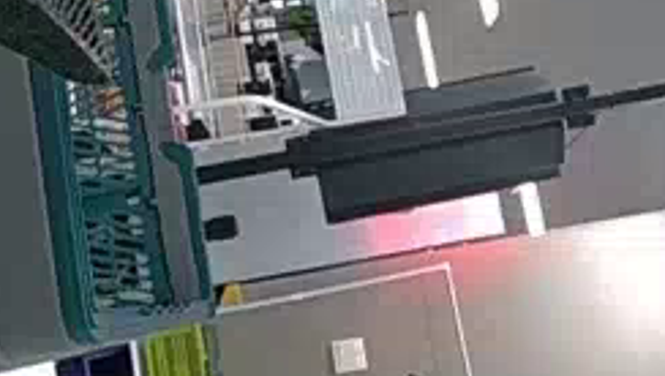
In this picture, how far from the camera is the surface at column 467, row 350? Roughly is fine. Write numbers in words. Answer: two hundred seventeen centimetres
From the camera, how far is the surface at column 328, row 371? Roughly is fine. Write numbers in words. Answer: two hundred twenty-six centimetres
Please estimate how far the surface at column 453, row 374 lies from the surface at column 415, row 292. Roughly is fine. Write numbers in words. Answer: thirty-five centimetres
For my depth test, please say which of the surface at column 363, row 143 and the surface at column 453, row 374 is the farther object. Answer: the surface at column 453, row 374
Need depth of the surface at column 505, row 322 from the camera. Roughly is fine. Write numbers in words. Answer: two hundred twenty-nine centimetres
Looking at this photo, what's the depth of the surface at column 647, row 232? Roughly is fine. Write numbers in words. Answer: two hundred thirty-four centimetres
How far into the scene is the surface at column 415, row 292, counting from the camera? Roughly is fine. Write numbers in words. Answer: two hundred thirty-one centimetres
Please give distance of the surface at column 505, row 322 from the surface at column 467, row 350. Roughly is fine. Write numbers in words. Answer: twenty-three centimetres
